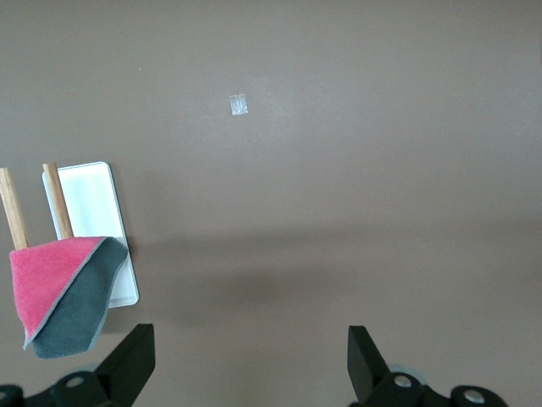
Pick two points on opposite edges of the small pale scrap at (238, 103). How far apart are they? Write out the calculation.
Physical size ≈ 3.1 cm
Edges: (237, 94), (240, 114)
Size in the image = √((240 − 237)² + (114 − 94)²) = 20 px
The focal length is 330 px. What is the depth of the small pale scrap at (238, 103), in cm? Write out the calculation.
Distance = focal length × physical size / size in the image = 330 × 3.1 / 20 = 51.1 cm
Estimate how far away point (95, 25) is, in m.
0.49
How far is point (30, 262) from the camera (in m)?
0.41
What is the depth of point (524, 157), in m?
0.52
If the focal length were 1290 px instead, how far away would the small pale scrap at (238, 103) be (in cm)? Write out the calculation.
Distance = focal length × physical size / size in the image = 1290 × 3.1 / 20 = 199.9 cm
